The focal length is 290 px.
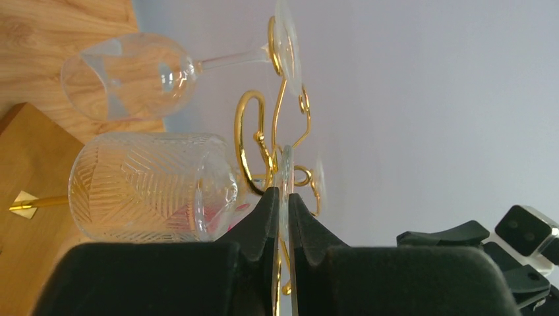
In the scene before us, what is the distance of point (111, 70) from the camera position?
210 mm

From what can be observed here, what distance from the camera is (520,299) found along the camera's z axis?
0.244 meters

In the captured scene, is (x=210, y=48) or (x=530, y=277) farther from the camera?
(x=210, y=48)

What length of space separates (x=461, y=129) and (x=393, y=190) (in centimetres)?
18.6

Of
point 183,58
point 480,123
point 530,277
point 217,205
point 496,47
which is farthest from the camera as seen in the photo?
point 480,123

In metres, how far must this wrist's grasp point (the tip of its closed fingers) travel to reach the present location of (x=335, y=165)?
0.511

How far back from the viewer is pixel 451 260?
1.28 inches

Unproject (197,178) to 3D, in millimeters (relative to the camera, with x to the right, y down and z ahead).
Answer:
(-43, 9, 139)

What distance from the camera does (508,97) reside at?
0.542 metres

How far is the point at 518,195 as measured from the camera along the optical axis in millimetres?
589

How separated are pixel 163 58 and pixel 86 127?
29.8cm

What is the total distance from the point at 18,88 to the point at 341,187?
0.573 m

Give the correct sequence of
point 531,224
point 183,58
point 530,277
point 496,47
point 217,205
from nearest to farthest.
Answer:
point 217,205, point 183,58, point 530,277, point 531,224, point 496,47

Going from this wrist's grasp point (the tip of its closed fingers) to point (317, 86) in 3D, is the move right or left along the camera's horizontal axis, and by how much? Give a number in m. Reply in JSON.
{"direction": "right", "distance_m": 0.070}

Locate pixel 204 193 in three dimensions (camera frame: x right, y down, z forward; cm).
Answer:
(-3.9, 1.6, 14.0)

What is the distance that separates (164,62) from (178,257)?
215 mm

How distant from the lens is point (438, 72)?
1.817 feet

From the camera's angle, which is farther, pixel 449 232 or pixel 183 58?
pixel 449 232

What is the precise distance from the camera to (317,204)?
665 millimetres

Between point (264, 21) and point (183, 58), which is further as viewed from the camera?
point (264, 21)

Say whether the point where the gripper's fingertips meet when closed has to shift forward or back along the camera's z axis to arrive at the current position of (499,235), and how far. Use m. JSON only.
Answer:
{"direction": "forward", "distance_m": 0.154}

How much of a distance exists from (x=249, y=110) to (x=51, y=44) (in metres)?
0.357

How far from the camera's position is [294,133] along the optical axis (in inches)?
25.18

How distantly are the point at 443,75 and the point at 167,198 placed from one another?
0.587m

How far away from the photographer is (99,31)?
470mm

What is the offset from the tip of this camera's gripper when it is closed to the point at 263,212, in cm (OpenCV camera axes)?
(-0.7, 0.1, -4.2)

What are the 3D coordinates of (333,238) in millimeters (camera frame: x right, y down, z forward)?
(14, 23, 83)
